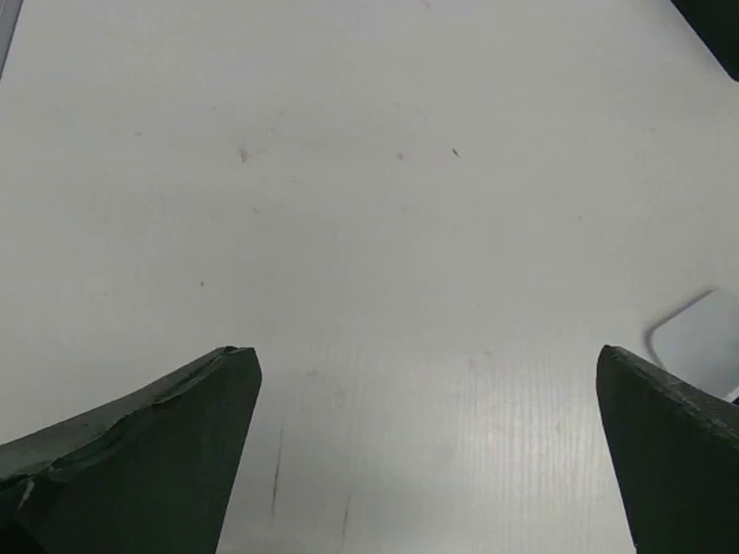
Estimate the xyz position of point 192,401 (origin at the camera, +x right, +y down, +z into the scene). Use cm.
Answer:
(-3.3, 2.4, 11.5)

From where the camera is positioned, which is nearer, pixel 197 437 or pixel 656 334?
pixel 197 437

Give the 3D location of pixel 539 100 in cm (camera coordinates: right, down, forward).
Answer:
(11.4, -11.8, 39.1)

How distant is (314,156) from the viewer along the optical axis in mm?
387

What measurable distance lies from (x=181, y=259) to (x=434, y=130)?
179 mm

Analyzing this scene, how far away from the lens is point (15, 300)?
37.3 centimetres

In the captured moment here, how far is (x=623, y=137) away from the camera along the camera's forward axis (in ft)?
1.252

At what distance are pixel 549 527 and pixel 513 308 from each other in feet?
0.419

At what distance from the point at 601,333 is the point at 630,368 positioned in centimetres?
24.7

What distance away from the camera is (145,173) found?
1.277 ft

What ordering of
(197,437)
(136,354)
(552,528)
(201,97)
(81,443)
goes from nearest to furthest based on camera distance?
(81,443) → (197,437) → (552,528) → (136,354) → (201,97)

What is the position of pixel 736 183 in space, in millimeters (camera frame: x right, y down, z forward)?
(243, -62, 370)

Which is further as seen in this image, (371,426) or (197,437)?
(371,426)

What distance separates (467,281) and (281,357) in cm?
12.0

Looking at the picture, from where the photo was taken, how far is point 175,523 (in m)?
0.109

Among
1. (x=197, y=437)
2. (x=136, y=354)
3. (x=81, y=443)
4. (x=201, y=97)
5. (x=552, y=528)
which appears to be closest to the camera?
(x=81, y=443)

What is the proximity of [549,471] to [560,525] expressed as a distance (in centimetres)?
3.1

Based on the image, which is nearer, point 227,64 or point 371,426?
point 371,426

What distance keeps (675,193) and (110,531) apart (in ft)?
1.247

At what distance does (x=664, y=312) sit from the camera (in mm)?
352

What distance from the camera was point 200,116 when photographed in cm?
39.7

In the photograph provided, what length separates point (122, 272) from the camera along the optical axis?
374 mm

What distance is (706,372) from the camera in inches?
13.36
